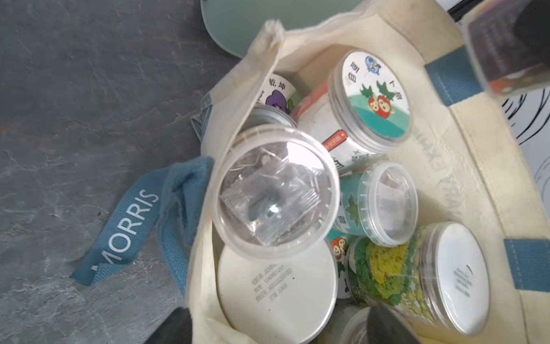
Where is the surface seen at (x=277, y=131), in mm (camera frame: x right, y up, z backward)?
(1, 19, -134)

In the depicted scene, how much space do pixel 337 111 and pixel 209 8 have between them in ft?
0.74

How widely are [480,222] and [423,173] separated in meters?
0.06

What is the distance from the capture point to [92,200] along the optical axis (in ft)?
0.86

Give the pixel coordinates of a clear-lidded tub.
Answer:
[277, 191]

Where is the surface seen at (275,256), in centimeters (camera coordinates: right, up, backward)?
(0.0, -4.3, -14.4)

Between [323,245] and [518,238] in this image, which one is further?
[518,238]

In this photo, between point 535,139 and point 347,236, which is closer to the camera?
point 347,236

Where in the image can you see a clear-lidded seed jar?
[496, 49]

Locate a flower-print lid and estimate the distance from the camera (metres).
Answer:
(374,99), 0.212 metres

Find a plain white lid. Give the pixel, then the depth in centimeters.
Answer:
(279, 294), 17.9 centimeters

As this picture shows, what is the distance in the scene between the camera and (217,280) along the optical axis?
18.0cm

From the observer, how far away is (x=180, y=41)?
1.111 ft

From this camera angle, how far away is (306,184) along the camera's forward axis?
14.1 centimetres

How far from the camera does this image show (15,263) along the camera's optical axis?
229mm

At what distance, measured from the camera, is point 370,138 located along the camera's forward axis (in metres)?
0.20

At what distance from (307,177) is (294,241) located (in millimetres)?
34

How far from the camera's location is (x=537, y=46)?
127mm

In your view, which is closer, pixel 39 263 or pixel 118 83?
pixel 39 263

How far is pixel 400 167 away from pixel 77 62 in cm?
33.9

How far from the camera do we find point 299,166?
0.455 feet
